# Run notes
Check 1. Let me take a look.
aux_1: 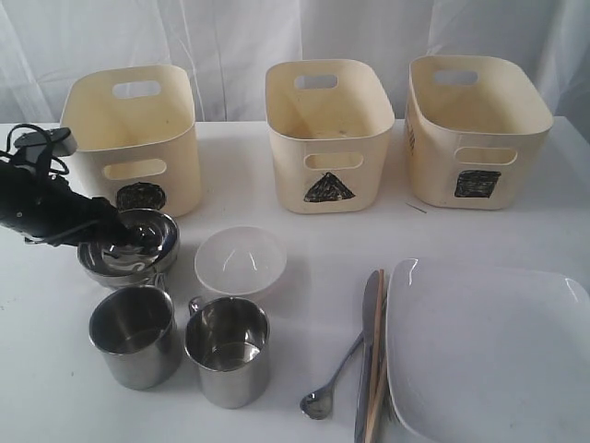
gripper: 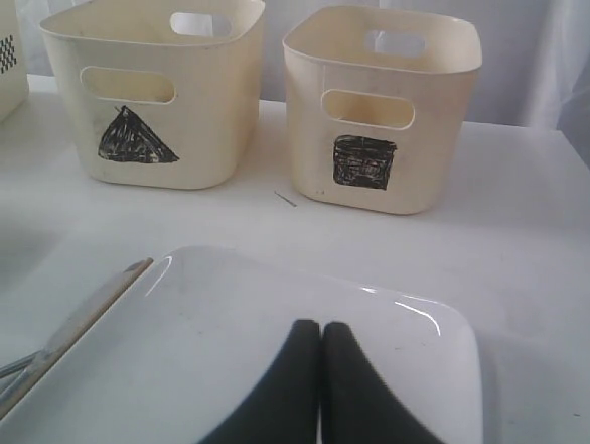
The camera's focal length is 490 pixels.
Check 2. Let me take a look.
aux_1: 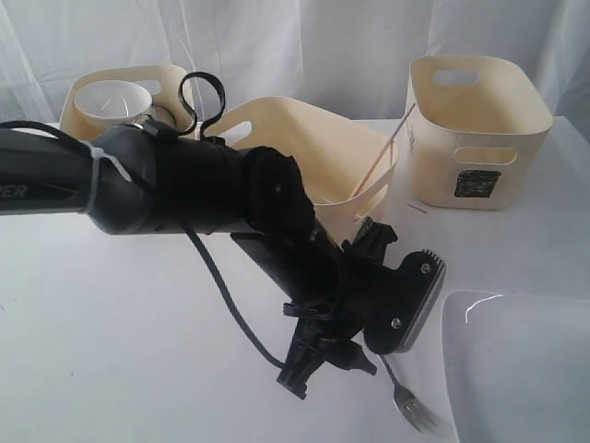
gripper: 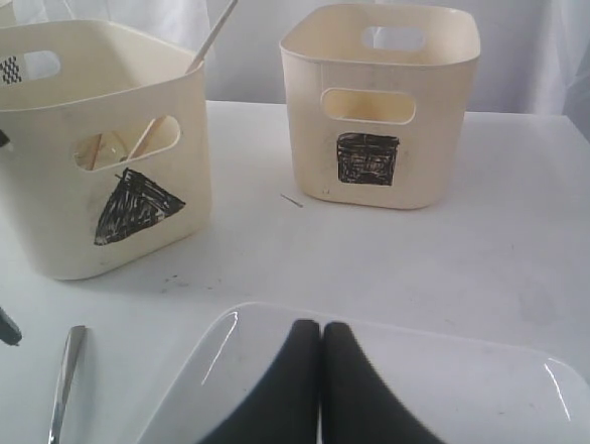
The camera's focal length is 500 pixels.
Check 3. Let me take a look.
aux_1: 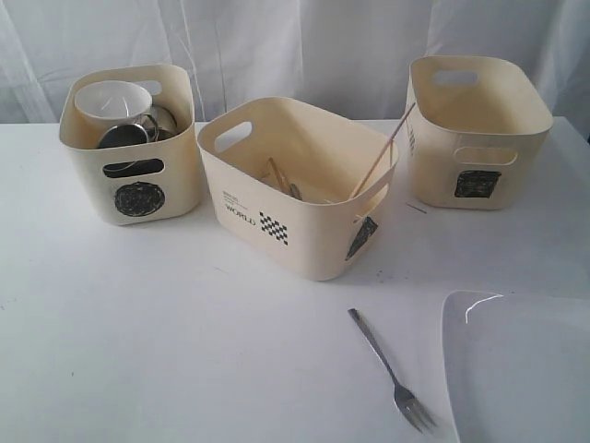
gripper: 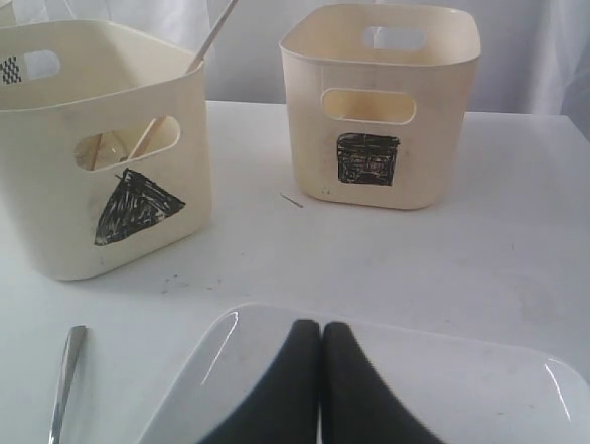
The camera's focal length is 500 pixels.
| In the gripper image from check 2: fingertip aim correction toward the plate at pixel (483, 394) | right by 106mm, then down by 139mm |
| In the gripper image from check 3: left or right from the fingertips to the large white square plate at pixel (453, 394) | right |
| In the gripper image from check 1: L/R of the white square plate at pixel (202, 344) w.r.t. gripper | left |
